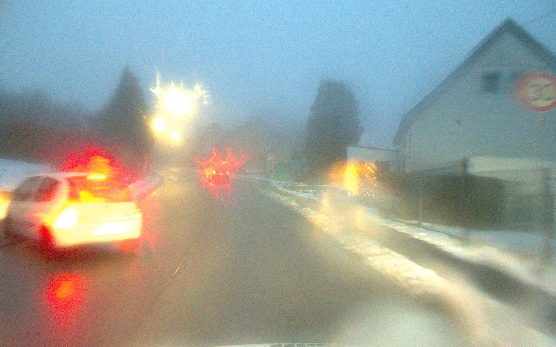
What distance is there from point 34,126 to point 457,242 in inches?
719

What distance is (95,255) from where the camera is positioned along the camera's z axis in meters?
7.66

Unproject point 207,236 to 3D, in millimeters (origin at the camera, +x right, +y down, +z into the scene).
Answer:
(-1739, 1451, 10863)

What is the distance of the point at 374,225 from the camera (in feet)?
43.9

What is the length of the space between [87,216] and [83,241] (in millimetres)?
385

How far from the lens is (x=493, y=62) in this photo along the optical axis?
2306 cm

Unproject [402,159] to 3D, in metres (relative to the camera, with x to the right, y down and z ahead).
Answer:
(8.22, -0.72, 31.99)

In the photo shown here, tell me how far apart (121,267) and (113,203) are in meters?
1.05

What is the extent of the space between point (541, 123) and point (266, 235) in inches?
684

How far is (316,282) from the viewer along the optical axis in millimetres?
6712

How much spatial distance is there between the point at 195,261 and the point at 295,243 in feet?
9.09

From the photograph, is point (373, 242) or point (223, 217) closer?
point (373, 242)

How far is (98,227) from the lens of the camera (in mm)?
7687

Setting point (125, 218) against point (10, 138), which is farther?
point (10, 138)

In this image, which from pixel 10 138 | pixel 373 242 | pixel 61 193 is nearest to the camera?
pixel 61 193

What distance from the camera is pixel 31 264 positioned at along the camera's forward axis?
754 centimetres

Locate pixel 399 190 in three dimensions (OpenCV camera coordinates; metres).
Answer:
(3.88, 0.62, 15.46)

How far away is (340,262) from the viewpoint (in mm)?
8040

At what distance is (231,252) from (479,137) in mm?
17924

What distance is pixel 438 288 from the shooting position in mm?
6025

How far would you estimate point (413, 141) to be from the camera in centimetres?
2417

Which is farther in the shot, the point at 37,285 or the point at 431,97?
the point at 431,97

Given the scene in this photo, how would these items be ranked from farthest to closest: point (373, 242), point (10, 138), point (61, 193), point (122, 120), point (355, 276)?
point (122, 120), point (10, 138), point (373, 242), point (61, 193), point (355, 276)
